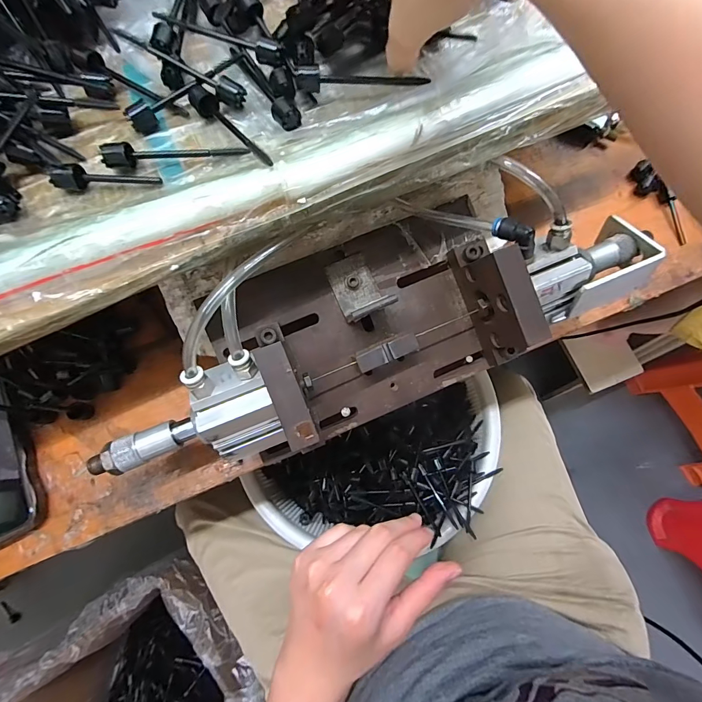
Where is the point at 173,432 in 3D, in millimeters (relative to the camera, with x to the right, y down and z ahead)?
(-125, 57, 263)

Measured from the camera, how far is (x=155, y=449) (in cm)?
26.4

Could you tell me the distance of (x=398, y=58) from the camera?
232mm

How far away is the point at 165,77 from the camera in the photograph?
246mm

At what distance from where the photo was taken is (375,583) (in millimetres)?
232

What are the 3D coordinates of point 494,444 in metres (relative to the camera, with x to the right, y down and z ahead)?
(0.192, 0.125, 0.500)

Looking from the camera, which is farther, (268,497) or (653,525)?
(653,525)

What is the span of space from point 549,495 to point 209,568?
433 millimetres

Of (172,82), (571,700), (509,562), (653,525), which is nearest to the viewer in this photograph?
(571,700)

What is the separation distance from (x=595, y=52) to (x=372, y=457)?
0.42 metres

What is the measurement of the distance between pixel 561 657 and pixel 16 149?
1.748 feet

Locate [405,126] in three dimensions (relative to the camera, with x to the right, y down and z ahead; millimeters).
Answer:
(33, -136, 227)

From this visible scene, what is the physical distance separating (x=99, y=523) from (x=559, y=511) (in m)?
0.48

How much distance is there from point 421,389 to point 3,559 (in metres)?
0.37

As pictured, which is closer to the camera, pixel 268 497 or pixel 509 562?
pixel 509 562

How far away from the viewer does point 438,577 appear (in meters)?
0.25

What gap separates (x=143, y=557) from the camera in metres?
1.11

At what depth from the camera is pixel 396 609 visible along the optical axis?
0.812ft

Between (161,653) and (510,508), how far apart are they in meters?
0.72

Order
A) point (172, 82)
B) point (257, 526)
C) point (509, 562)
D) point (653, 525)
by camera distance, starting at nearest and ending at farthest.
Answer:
point (172, 82), point (509, 562), point (257, 526), point (653, 525)

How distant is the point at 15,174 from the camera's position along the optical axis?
0.24 meters

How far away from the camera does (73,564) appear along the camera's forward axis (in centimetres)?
99.5

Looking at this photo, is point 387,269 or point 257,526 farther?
point 257,526
